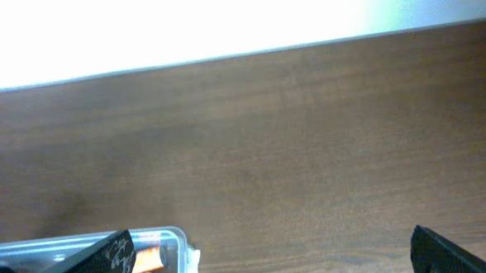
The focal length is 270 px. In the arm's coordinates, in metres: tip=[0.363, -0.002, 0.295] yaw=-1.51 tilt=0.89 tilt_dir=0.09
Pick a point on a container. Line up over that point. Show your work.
Container: at (50, 251)
Spot straight below the gripper: (270, 271)
Gap right in the image ≈ -0.274 m
Gap up in the image ≈ 0.017 m
Image right, in the arm's axes = (cos(yaw), sin(yaw)) = (cos(-1.51), sin(-1.51)) = (0.061, -0.998)
Image up, in the arm's axes = (-sin(yaw), cos(yaw)) = (0.998, 0.061)
Move = gap right * image right + gap up * image up = -0.274 * (0.061, -0.998) + 0.017 * (0.998, 0.061) = (0.000, 0.274) m
Goal = tip + move = (0.363, -0.002) + (0.000, 0.274) = (0.363, 0.272) m
Distance to move = sqrt(0.000^2 + 0.274^2) = 0.274 m
Lined up already (within 0.02 m)? 0.274 >= 0.02, so no
